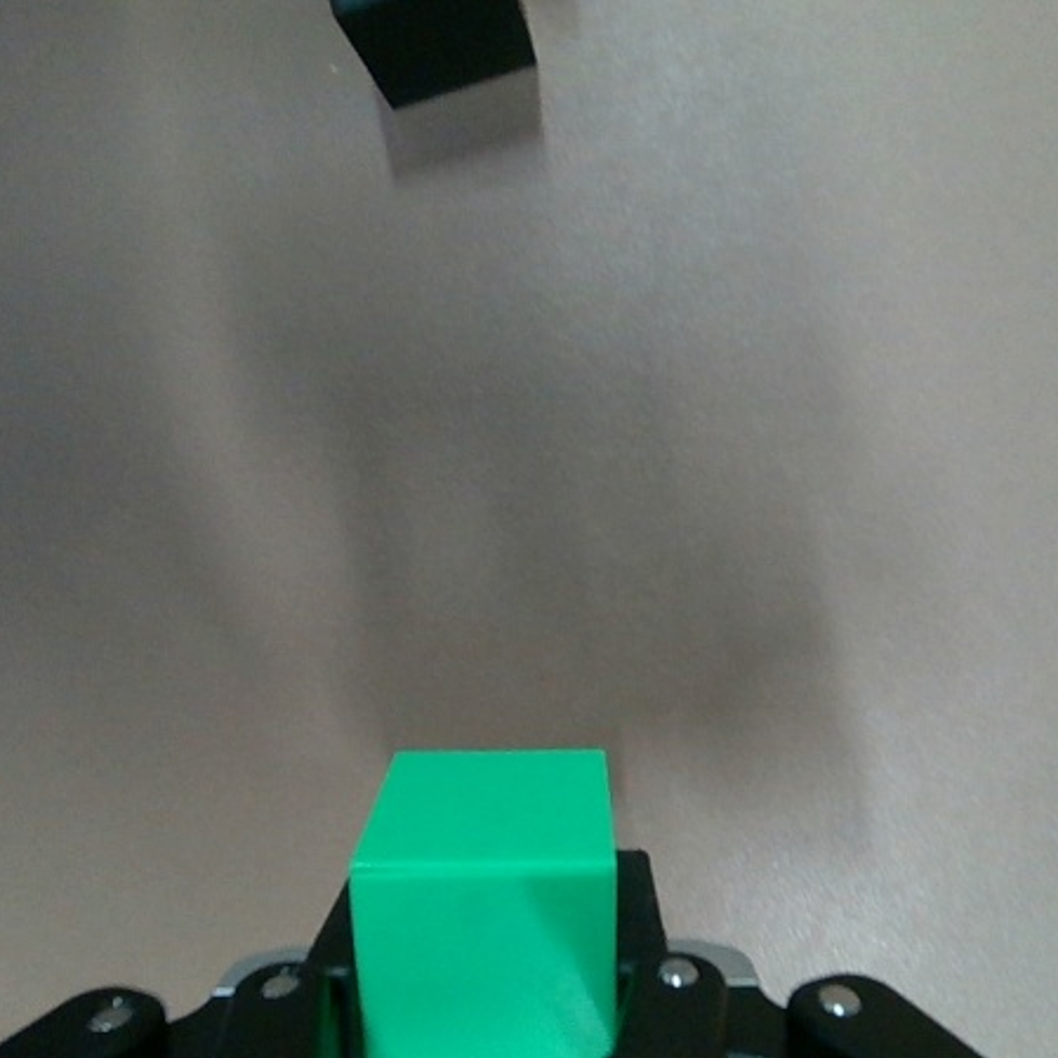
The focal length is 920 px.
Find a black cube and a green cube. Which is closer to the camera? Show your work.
Black cube: at (422, 48), depth ≈ 18.4 cm
Green cube: at (486, 877), depth ≈ 11.8 cm
Comparison: 11.8 < 18.4
Closer to the camera: green cube
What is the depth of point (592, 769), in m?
0.146
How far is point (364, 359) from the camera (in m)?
0.203
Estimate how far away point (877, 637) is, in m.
0.184
